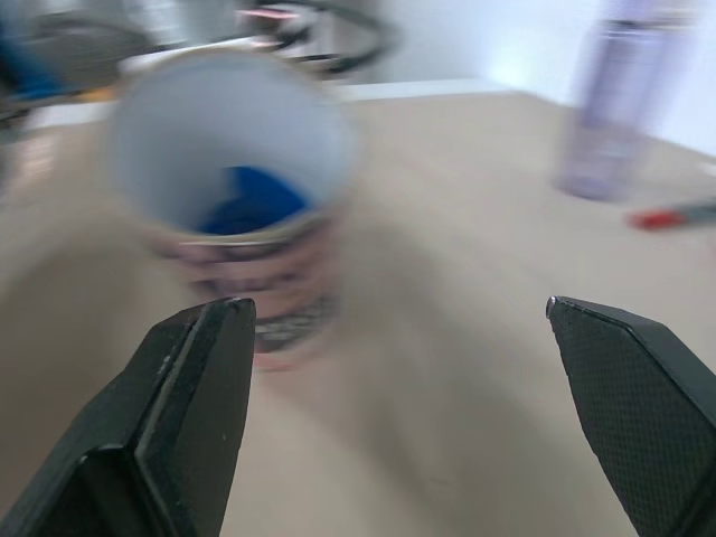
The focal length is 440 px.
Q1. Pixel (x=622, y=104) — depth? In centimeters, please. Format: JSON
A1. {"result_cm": 38.3}

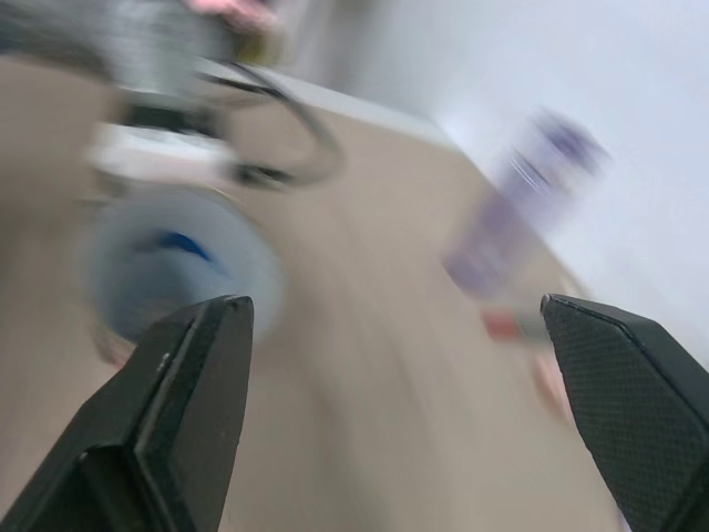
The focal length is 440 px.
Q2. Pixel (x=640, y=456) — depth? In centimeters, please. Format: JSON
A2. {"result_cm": 6.9}

